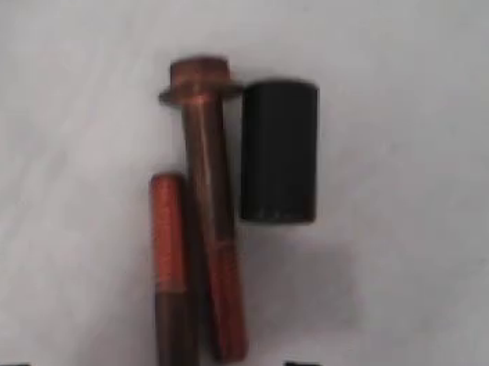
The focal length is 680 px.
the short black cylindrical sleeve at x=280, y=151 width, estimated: 0.7 in.
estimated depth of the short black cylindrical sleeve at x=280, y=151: 6.2 in.
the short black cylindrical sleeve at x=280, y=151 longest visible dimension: 1.3 in.
